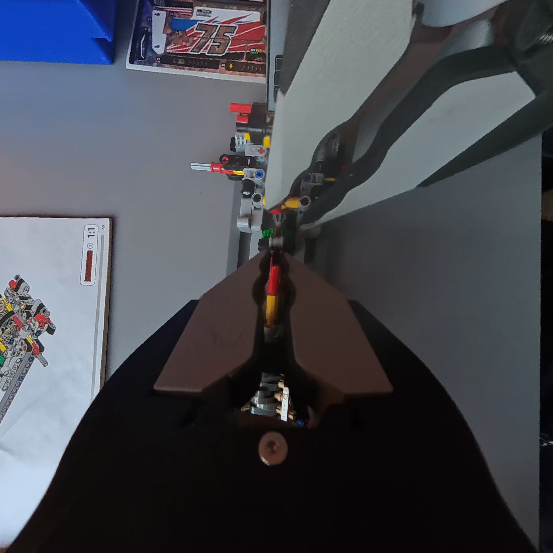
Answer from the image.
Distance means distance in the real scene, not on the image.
The spot at pixel 144,101 is how far from the spot at pixel 389,286? Tell me briefly.
Answer:
roughly 243 millimeters
Where along the depth axis is the spot at pixel 7,509, counting from the camera? Tell me briefly.
Answer:
Close to 177 millimeters.
Please tell me the depth of the spot at pixel 361,406 as seen from the camera. Tell me briefly.
Answer:
I'd say 61 millimeters.
Depth-wise, which is further back, the spot at pixel 217,127 or the spot at pixel 51,548? Tell me briefly.
Answer:
The more distant is the spot at pixel 217,127.
For this image, determine the depth of the spot at pixel 267,313. Tell me briefly.
Answer:
About 149 millimeters from the camera.
